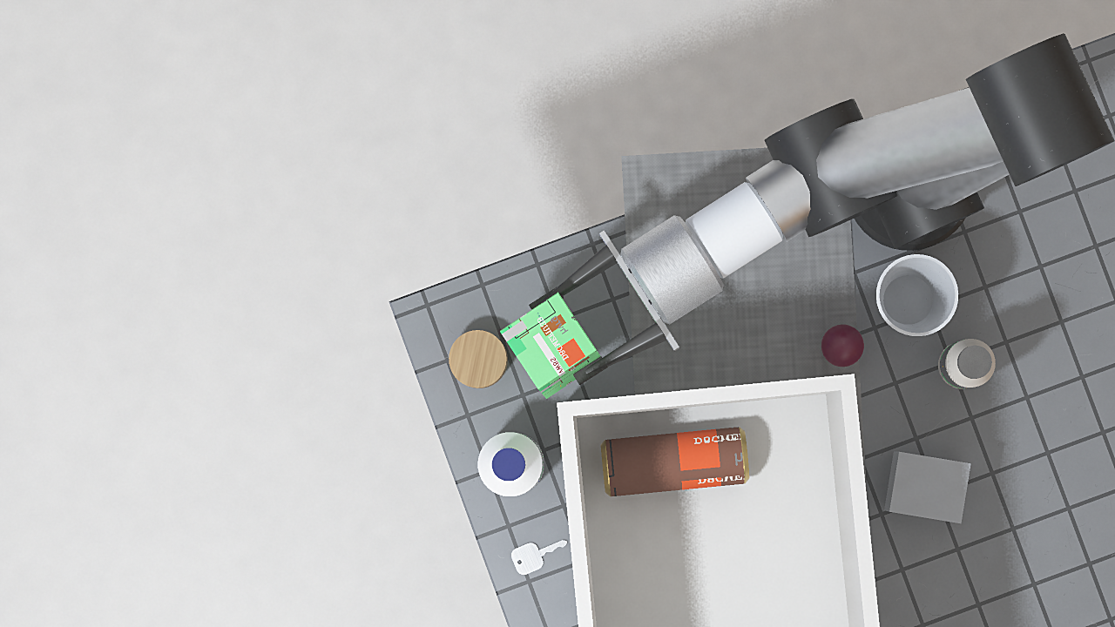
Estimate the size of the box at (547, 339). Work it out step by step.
Real span ≈ 7.6 cm
Endpoints: (528, 311), (574, 379)
Apparent span = √((574 − 528)² + (379 − 311)²) = 82 px
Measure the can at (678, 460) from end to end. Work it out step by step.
Real span ≈ 13.3 cm
Endpoints: (602, 468), (746, 454)
Apparent span = √((746 − 602)² + (468 − 454)²) = 145 px
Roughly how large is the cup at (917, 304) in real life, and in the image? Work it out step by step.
Real span ≈ 7.7 cm
Endpoints: (917, 254), (917, 335)
Apparent span = 335 − 254 = 81 px
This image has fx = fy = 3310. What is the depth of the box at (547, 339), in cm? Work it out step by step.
Depth = focal length × real span / apparent span = 3310 × 7.6 / 82 = 306.8 cm
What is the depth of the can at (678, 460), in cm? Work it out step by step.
Depth = focal length × real span / apparent span = 3310 × 13.3 / 145 = 303.6 cm
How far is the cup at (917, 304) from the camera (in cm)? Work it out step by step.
Depth = focal length × real span / apparent span = 3310 × 7.7 / 81 = 314.7 cm
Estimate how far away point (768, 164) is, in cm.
298.6
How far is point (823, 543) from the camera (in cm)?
308.8
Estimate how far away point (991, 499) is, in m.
3.092
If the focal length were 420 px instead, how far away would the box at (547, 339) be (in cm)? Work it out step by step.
Depth = focal length × real span / apparent span = 420 × 7.6 / 82 = 38.9 cm
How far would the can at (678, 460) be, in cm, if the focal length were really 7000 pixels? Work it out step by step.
Depth = focal length × real span / apparent span = 7000 × 13.3 / 145 = 642.1 cm
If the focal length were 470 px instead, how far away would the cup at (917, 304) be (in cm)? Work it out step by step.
Depth = focal length × real span / apparent span = 470 × 7.7 / 81 = 44.7 cm
